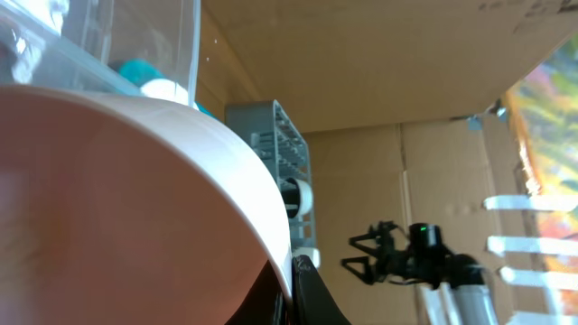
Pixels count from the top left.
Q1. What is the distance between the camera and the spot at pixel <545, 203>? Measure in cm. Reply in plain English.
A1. I'd say 100.6 centimetres.

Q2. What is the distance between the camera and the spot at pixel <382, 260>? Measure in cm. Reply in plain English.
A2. About 63.7 centimetres.

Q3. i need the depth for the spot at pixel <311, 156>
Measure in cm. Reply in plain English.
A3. The spot at pixel <311, 156> sits about 121.9 centimetres away.

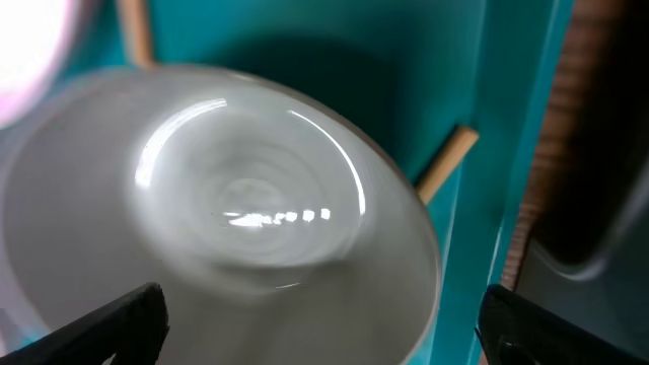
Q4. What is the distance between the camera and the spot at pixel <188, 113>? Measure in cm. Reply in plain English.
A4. I'd say 10.9 centimetres.

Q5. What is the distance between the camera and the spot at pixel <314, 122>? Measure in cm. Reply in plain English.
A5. About 10.8 centimetres.

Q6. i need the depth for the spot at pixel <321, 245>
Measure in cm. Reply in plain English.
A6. The spot at pixel <321, 245> sits about 13.0 centimetres away.

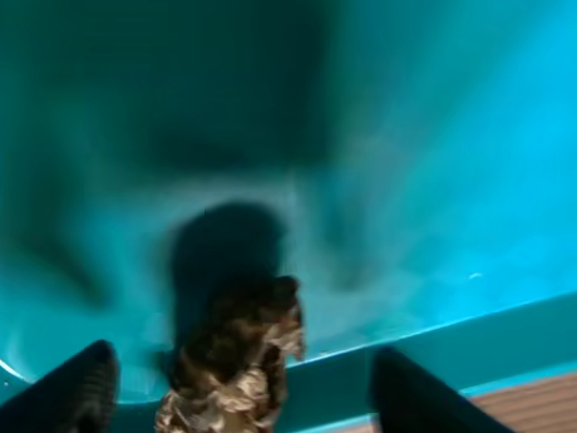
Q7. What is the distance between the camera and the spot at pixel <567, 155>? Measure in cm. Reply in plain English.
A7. I'd say 9.3 centimetres.

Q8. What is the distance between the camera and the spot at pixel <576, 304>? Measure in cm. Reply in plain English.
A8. About 12.5 centimetres.

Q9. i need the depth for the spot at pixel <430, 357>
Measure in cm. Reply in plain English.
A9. The spot at pixel <430, 357> sits about 12.3 centimetres away.

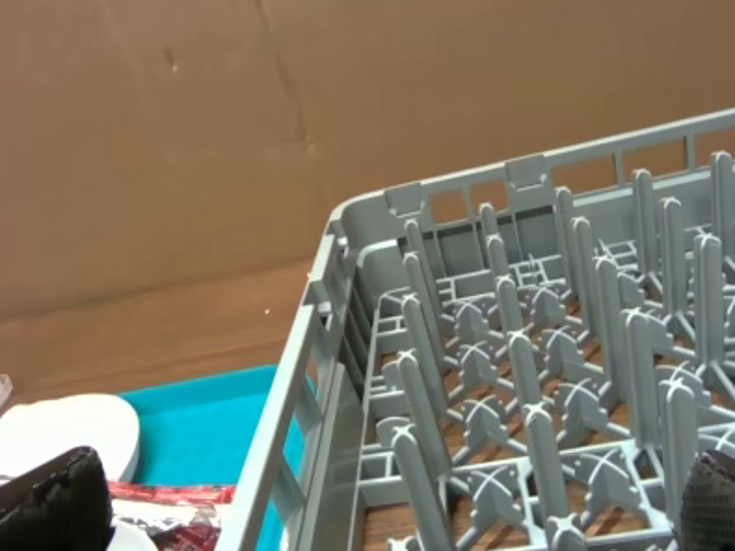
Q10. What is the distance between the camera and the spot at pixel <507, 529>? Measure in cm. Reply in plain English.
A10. I'd say 28.5 centimetres.

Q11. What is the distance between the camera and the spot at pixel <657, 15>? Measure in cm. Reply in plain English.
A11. About 51.3 centimetres.

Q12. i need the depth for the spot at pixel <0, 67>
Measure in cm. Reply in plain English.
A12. The spot at pixel <0, 67> sits about 59.8 centimetres away.

